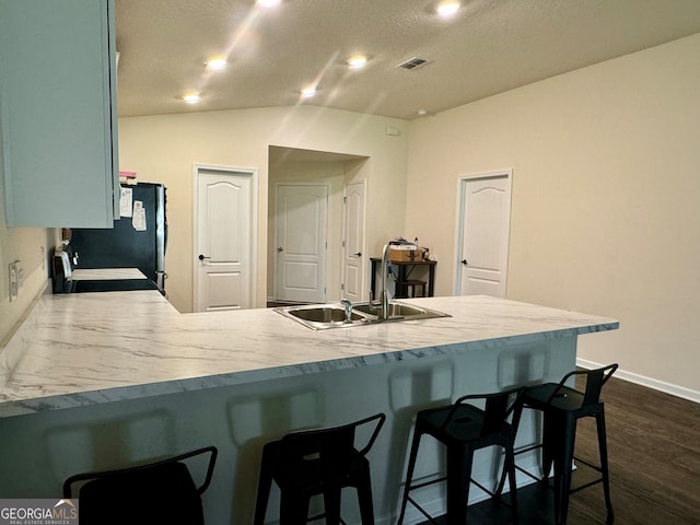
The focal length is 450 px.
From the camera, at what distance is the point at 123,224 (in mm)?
3770

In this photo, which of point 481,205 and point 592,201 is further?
point 481,205

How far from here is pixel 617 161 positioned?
157 inches

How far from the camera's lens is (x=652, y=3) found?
2.95 metres

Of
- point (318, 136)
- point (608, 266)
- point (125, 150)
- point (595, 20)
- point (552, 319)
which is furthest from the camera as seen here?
point (318, 136)

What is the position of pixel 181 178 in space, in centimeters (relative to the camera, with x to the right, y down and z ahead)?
(-197, -97, 529)

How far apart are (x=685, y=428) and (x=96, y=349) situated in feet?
11.8

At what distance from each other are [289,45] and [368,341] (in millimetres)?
2629

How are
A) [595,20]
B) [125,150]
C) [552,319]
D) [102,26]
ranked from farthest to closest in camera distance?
[125,150] → [595,20] → [552,319] → [102,26]

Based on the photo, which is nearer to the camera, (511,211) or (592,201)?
(592,201)

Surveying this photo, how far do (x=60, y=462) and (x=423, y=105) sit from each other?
528 cm

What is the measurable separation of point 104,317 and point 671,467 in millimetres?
3108

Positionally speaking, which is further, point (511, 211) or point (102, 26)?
point (511, 211)

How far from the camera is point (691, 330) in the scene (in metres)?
3.55

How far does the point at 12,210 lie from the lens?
55.9 inches

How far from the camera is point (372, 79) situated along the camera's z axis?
4.55 m

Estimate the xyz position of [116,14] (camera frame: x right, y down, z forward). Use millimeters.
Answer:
(-1315, -1395, 2557)

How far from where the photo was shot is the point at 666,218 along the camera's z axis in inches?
144

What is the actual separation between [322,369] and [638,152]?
146 inches

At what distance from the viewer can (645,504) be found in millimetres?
2219

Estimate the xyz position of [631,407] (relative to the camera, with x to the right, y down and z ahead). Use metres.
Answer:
(2.12, 1.09, 3.41)

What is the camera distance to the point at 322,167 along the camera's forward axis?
24.2 feet

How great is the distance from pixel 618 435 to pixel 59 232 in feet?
13.5
